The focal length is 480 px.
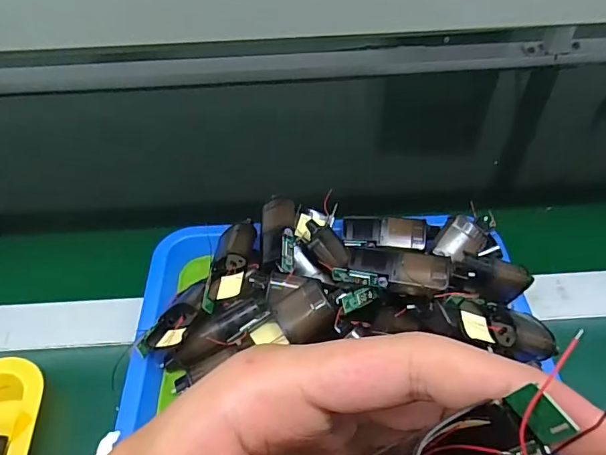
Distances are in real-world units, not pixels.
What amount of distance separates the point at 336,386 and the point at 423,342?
24mm

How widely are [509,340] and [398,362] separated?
0.897 feet

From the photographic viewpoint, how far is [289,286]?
39.2cm

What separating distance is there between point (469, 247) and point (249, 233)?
0.20 metres

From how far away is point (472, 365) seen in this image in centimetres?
11.0

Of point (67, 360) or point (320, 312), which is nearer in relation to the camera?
point (320, 312)

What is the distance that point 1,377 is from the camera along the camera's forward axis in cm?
37.6

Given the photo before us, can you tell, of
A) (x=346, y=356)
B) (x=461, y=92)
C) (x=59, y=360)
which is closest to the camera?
(x=346, y=356)

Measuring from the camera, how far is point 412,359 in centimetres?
11.5

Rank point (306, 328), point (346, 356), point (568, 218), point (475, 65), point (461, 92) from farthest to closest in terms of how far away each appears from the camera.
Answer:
point (461, 92)
point (475, 65)
point (568, 218)
point (306, 328)
point (346, 356)

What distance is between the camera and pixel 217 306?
41.3cm

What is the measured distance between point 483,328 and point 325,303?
0.401 feet

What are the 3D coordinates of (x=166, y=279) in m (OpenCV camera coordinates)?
(-0.126, 0.048, 0.441)

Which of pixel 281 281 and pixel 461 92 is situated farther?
pixel 461 92

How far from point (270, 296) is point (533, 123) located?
68.4 cm

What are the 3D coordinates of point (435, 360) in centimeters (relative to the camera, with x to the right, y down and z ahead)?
(3.1, 3.2, 11.3)

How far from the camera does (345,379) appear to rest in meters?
0.12

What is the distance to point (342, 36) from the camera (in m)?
0.87

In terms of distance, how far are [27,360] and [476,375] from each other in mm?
386

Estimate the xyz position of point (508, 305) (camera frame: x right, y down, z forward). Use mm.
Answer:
(177, 67, 413)

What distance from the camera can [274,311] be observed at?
1.240 feet

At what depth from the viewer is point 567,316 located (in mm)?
430

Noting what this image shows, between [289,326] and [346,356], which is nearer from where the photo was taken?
[346,356]
